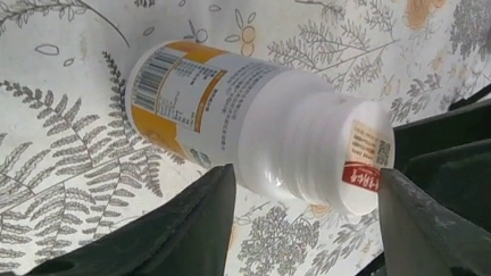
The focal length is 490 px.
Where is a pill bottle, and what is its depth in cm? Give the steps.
Location: (240, 110)
Edge pixels: (243, 185), (275, 63)
Size in pixels = √((275 − 243)² + (185 − 63)²) = 126 px
Actual size ≈ 4.6 cm
Depth = focal length × actual size ÷ size in pixels = 490 × 4.6 ÷ 126 = 17.9 cm
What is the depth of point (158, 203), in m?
0.241
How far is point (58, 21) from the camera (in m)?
0.181
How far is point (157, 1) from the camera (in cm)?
21.2
